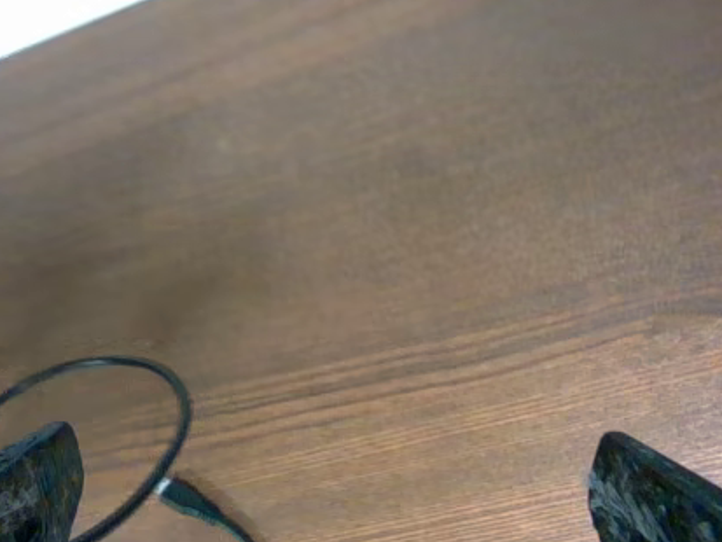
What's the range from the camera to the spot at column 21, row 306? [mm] roughly 435 mm
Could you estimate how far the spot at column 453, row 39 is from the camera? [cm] roughly 42.8 cm
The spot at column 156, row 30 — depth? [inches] roughly 19.8 in
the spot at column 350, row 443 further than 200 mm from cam yes
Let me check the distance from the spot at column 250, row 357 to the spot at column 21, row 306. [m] roughly 0.203 m
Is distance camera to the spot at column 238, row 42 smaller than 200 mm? no
